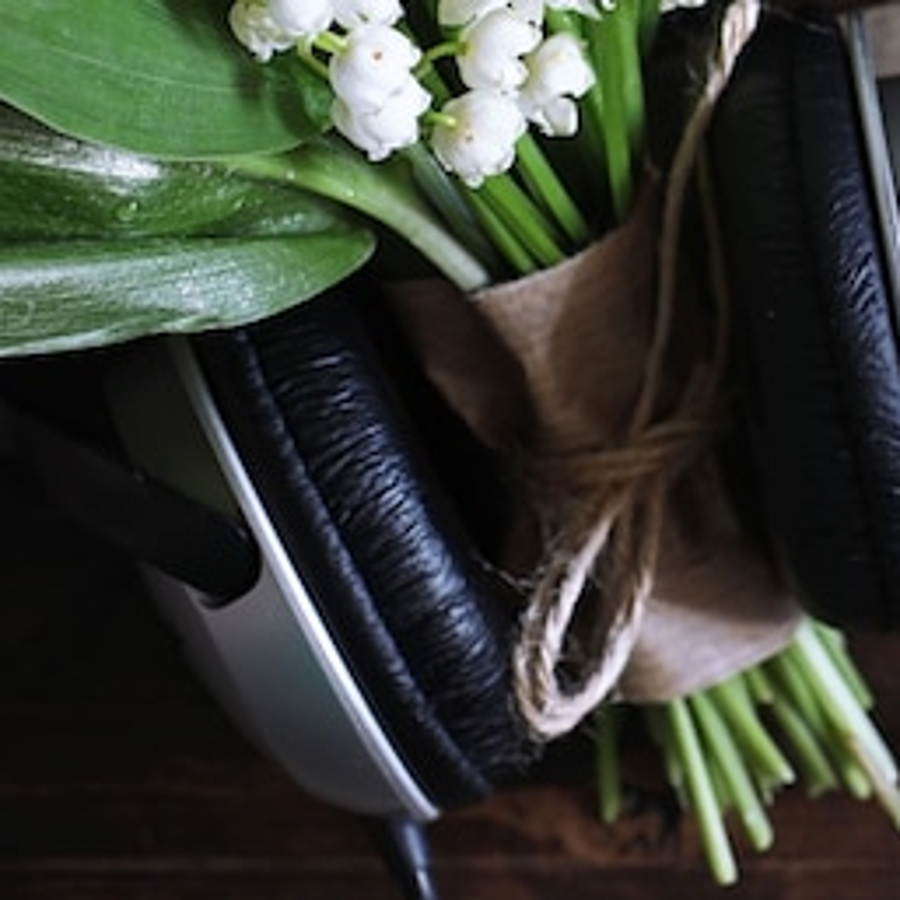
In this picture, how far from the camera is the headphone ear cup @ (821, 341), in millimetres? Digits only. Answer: 448
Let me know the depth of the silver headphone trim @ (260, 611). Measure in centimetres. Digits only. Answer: 45.6
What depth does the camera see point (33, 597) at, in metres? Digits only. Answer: 0.531
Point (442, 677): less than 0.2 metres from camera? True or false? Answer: False
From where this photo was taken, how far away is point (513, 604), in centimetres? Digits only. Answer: 48.1
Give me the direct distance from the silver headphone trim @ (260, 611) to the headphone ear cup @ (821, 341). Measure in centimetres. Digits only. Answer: 7.3
